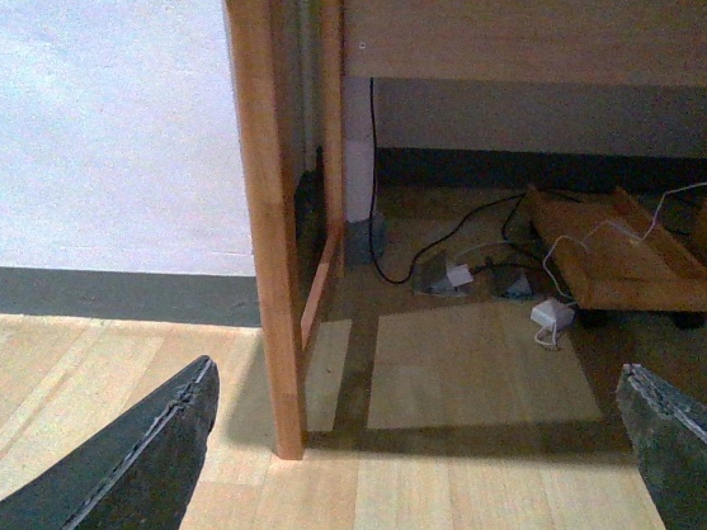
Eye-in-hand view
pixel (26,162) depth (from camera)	0.797 m.
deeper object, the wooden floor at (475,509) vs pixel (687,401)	The wooden floor at (475,509).
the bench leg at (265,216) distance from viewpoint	0.504 m.
